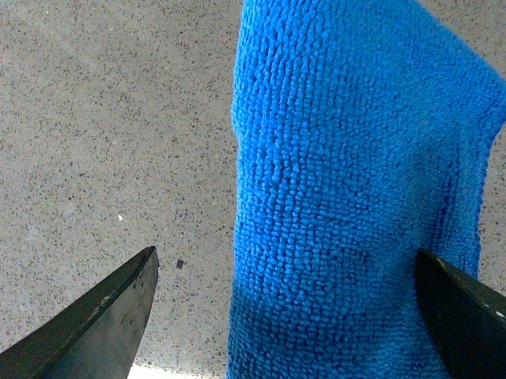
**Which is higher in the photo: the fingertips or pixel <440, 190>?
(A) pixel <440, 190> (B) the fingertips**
A

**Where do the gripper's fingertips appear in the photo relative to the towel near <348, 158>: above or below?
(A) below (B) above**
A

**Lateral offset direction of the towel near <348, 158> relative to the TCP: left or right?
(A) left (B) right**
B

